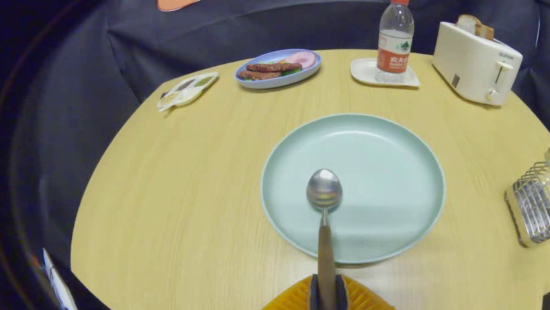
Query: Assess if the pale green plate near (380, 159) is at a larger distance from the camera than the point at (243, 268). (yes/no)
Result: Yes.
Query: Am I right that the point at (450, 183) is closer to the camera than the point at (409, 235), or not? (yes/no)
Result: No.
Query: Checking: how far is the point at (389, 124) from the pale green plate near (380, 159)? [centimeters] Tell me briefly.
Result: They're about 6 cm apart.
